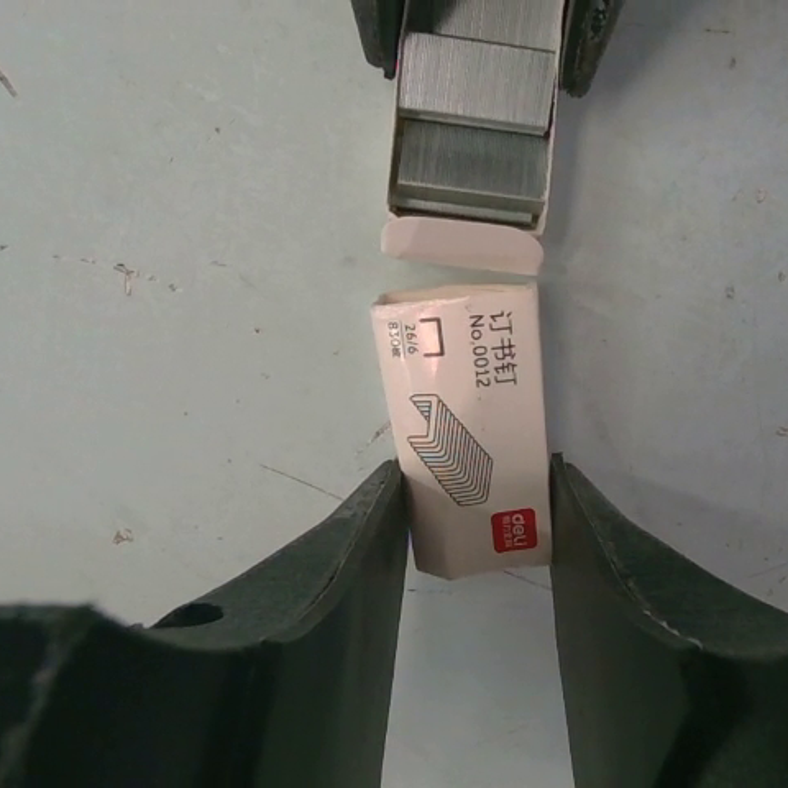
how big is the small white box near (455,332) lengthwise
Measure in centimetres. 5.4 cm.
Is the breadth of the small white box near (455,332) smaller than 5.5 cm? Yep.
